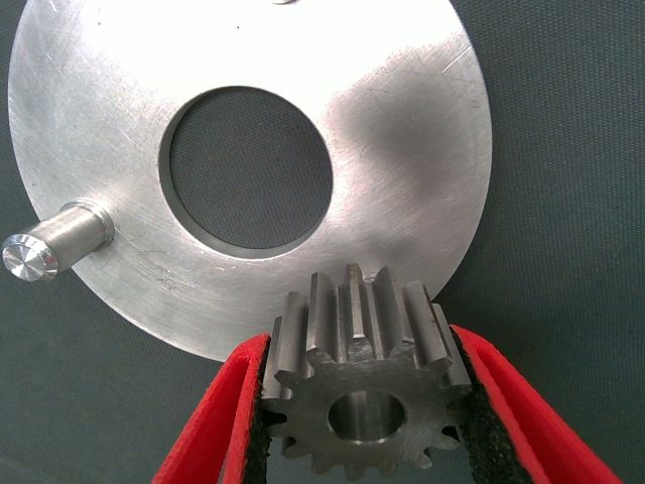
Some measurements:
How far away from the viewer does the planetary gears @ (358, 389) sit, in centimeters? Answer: about 7.4cm
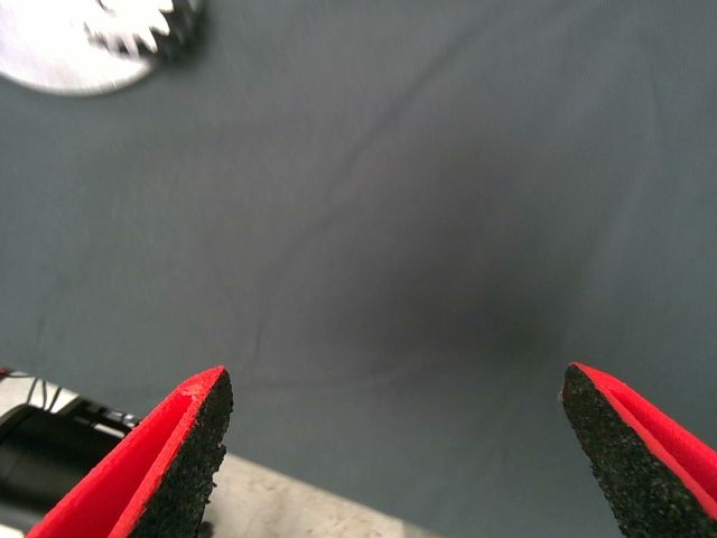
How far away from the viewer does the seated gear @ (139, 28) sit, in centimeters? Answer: about 18.0cm
